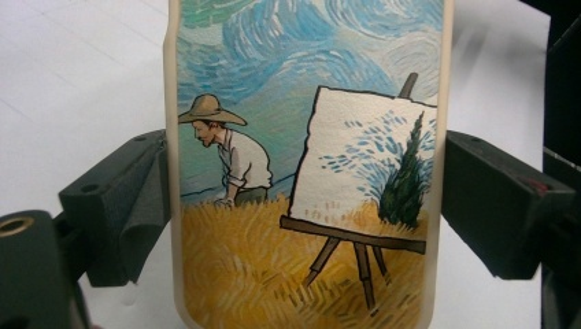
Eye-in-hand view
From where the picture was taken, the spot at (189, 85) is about 0.078 metres away.
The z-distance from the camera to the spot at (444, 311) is 0.146 metres.
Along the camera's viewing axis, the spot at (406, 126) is 0.081 metres out.
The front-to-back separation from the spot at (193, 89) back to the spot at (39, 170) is 0.062 metres.
